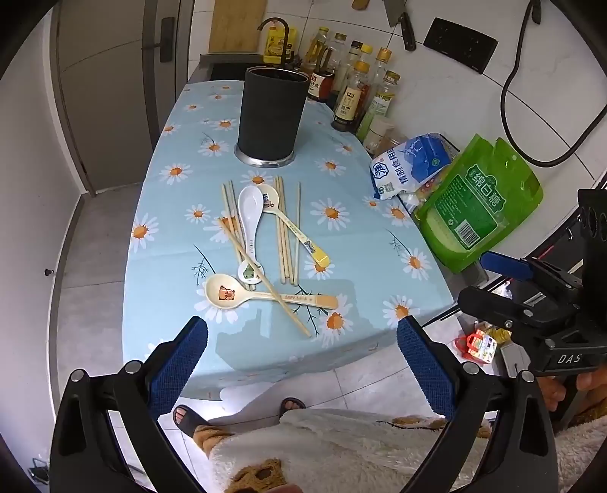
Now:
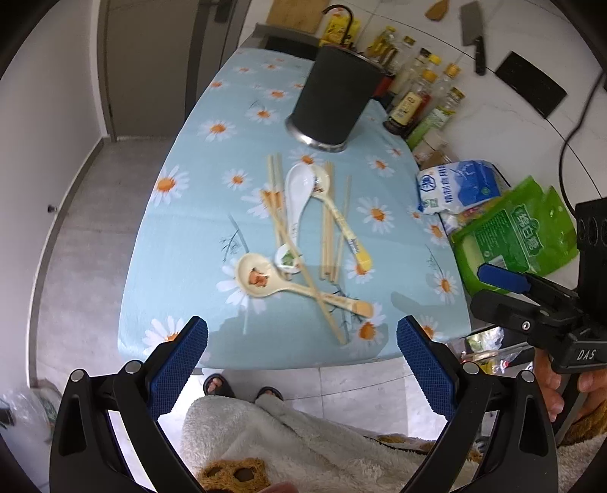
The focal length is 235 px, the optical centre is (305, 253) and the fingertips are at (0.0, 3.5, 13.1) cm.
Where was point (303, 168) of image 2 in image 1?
[251, 190]
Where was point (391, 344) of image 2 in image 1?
[362, 330]
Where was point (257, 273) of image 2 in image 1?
[225, 290]
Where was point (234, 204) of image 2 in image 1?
[198, 235]
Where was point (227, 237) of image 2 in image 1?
[196, 265]
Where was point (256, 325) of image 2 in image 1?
[231, 333]
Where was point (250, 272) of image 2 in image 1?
[219, 290]
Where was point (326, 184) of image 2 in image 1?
[276, 198]
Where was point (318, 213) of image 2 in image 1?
[272, 226]
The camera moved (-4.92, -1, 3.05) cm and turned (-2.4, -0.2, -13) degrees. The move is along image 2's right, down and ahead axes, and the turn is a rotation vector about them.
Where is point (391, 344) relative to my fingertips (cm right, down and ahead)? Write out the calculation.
Same point in image 1: (362, 330)
Lens distortion: too large to triangulate
Depth by eye ≈ 24.4 cm
Right of the camera ≈ 10.0 cm
Down from the camera ≈ 10.5 cm
From the fingertips = (right, down, depth) - fingertips = (10.0, 10.5, 24.4) - (0.0, 3.5, 13.1) = (10.0, 7.0, 11.3) cm
Would closing now pinch that exact spot? no
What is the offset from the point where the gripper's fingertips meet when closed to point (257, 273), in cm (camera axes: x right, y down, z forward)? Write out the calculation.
Same point in image 1: (225, 290)
Lens distortion: too large to triangulate
Depth by eye ≈ 22.8 cm
Right of the camera = (x - centre x) · depth / focal length = (257 - 305) · 22.8 / 235 = -4.7 cm
Down from the camera = (y - centre y) · depth / focal length = (273 - 253) · 22.8 / 235 = 1.9 cm
From the fingertips = (right, down, depth) - fingertips = (-4.7, 1.9, 22.8) - (0.0, 3.5, 13.1) = (-4.7, -1.6, 9.7) cm
Would closing now pinch that exact spot? no
